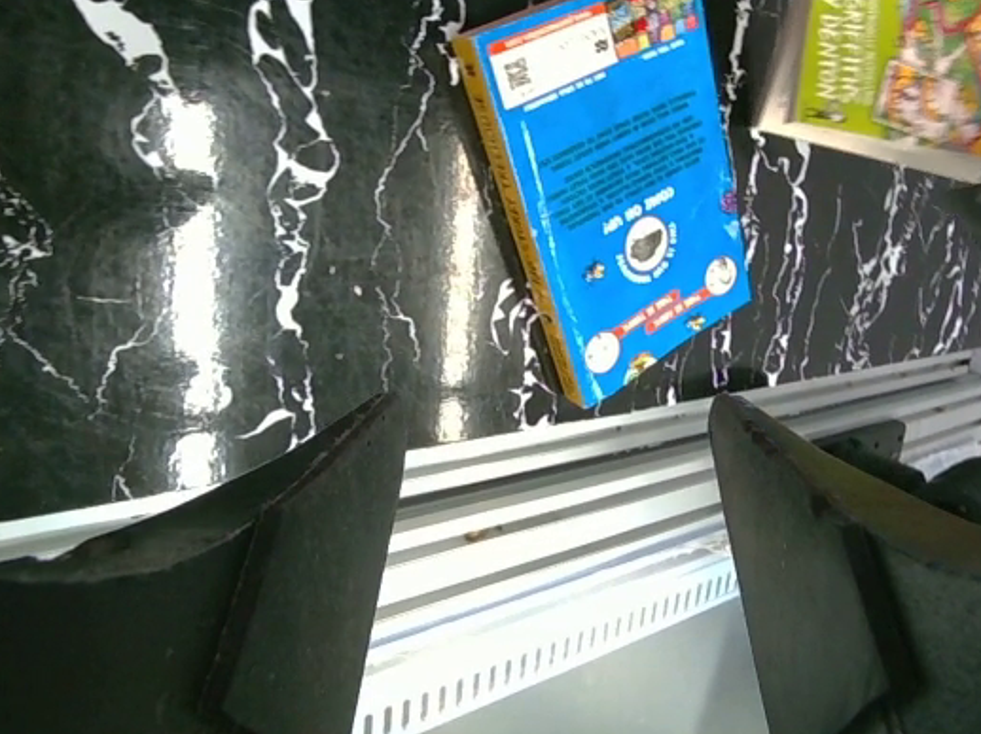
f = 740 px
Is the blue book seen at <589, 86>'s pixel column index in the image higher than the green book seen at <955, 50>'s?
Answer: No.
From the camera's view, to catch the blue book seen at <589, 86> before it topples sideways into the green book seen at <955, 50>, put the support on its right or left side?
Answer: Right.
